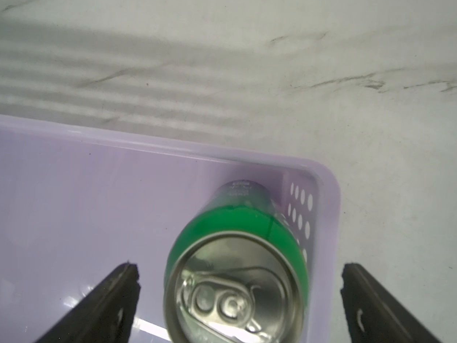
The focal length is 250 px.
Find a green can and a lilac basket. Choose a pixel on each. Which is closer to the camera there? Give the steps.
Green can: at (235, 273), depth ≈ 9.4 cm
Lilac basket: at (31, 203), depth ≈ 21.4 cm
Depths: 9.4 < 21.4
Closer to the camera: green can
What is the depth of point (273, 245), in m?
0.095
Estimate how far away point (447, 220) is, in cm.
20.1
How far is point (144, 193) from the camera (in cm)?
21.0
